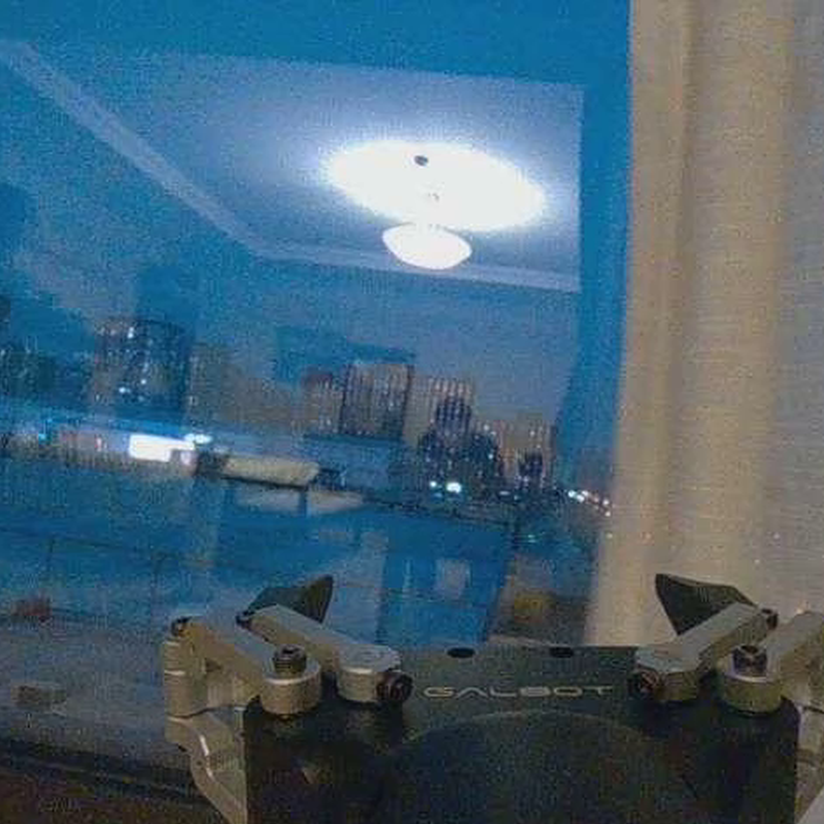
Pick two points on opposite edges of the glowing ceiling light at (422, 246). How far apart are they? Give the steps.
Real size ≈ 7.0 cm
Opposite edges: (383, 238), (467, 255)
Size in the image = √((467 − 383)² + (255 − 238)²) = 86 px
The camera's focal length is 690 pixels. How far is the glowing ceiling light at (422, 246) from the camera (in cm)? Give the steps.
Depth = focal length × real size / size in the image = 690 × 7.0 / 86 = 56.2 cm
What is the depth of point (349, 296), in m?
0.562
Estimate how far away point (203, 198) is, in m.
0.574
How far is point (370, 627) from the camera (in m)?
0.551
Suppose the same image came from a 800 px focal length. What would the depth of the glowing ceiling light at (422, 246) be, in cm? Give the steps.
Depth = focal length × real size / size in the image = 800 × 7.0 / 86 = 65.1 cm
